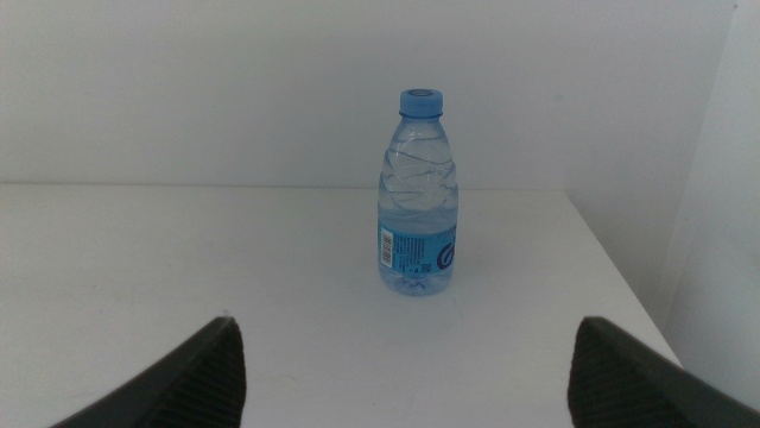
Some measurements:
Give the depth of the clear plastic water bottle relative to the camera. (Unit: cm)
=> Depth: 40.7 cm.
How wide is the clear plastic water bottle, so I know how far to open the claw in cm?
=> Around 6.2 cm, I'd say.
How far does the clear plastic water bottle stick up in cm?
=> I'd say 16.2 cm.
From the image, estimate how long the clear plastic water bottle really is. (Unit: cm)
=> Maybe 16.5 cm.
